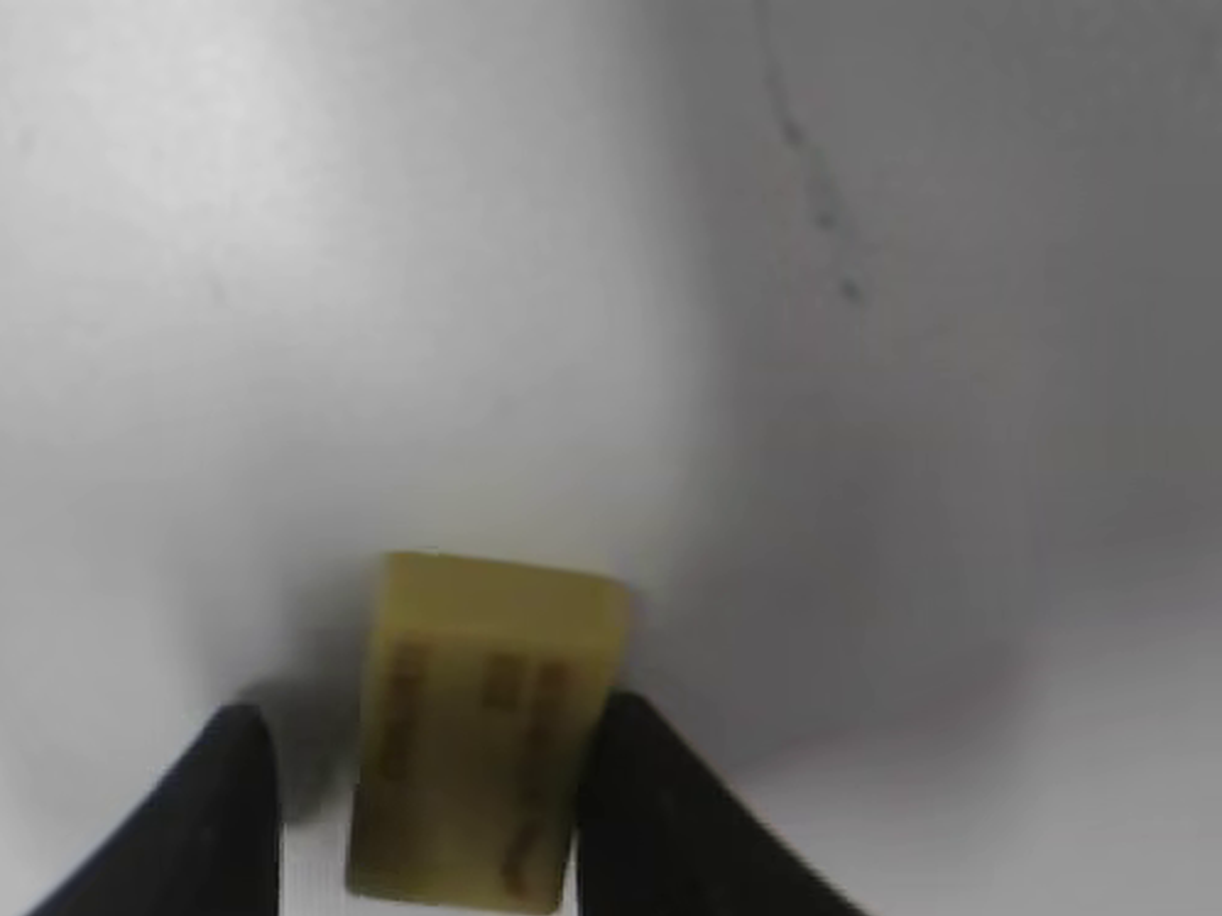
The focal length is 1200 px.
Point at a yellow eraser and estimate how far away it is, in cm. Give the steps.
Position in the image: (488, 711)
Endpoints: (464, 907), (506, 565)
Size in the image = √((506 − 464)² + (907 − 565)²) = 345 px
Real size ≈ 3.2 cm
Distance from the camera = focal length × real size / size in the image = 1200 × 3.2 / 345 = 11.1 cm
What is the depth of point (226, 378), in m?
0.099
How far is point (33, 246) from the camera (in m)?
0.094
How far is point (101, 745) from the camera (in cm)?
11.8
